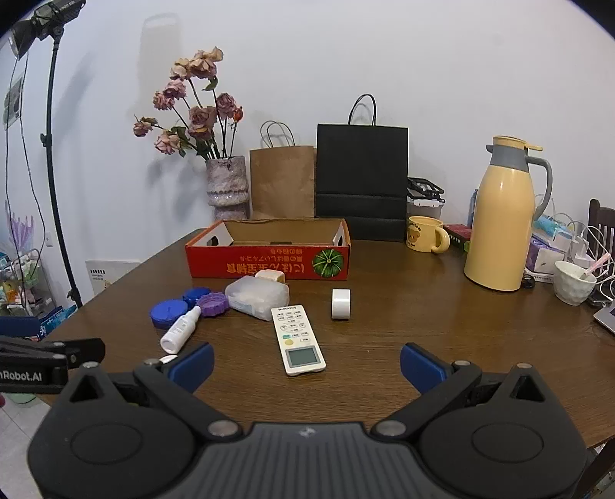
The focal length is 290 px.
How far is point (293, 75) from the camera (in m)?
0.723
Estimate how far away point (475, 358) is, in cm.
32.4
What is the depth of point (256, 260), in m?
0.538
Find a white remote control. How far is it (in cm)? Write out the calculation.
Location: (302, 356)
Endpoints: (278, 344), (314, 335)
Apparent span = sqrt((314 - 278)**2 + (344 - 335)**2) = 37 px
Actual span ~ 4.6 cm
Distance = focal length * actual span / apparent span = 290 * 4.6 / 37 = 36.1 cm
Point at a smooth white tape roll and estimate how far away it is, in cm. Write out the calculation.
Location: (340, 297)
Endpoints: (340, 288), (340, 319)
Apparent span = 319 - 288 = 31 px
Actual span ~ 4.4 cm
Distance = focal length * actual span / apparent span = 290 * 4.4 / 31 = 41.2 cm
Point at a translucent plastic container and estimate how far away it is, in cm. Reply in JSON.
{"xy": [250, 295], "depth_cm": 42.1}
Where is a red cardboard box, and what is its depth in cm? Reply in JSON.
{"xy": [306, 248], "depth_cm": 52.1}
